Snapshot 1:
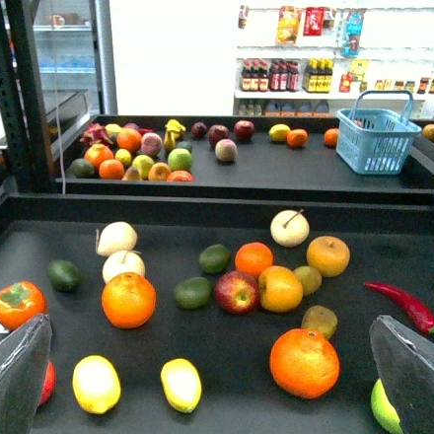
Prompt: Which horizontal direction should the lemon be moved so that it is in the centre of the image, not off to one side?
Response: Right.

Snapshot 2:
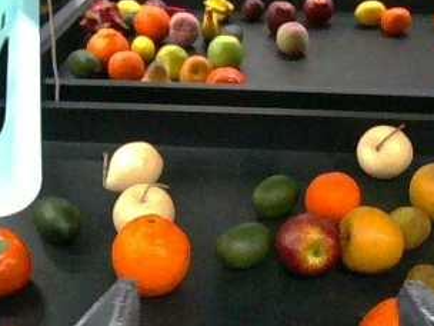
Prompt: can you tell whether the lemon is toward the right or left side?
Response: Right.

